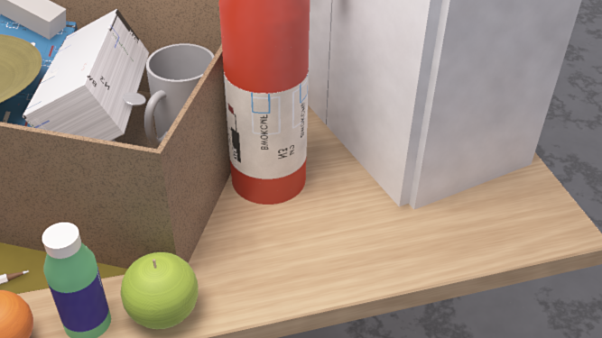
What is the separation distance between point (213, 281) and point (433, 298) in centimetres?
22.9

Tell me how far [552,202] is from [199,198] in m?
0.402

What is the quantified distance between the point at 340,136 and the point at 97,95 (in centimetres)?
31.1

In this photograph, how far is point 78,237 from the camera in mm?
601

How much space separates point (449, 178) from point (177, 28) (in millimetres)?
380

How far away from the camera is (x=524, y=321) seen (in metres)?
1.626

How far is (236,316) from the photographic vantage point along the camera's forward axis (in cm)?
68.9

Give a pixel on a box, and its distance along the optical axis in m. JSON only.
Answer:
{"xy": [90, 81], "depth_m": 0.703}

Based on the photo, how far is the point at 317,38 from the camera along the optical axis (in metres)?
0.859

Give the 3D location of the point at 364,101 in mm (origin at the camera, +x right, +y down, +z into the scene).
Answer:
(71, -76, 801)

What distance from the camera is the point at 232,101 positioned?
730 mm

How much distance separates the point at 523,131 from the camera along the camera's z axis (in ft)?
2.666

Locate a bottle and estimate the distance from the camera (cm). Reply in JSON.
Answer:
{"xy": [75, 283], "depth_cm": 61.2}

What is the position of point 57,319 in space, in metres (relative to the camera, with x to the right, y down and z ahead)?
(-0.237, 0.147, 0.684)

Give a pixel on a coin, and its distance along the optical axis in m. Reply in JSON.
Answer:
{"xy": [134, 98], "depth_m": 0.756}

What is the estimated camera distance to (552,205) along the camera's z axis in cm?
81.3

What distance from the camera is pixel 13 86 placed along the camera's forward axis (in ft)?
2.509
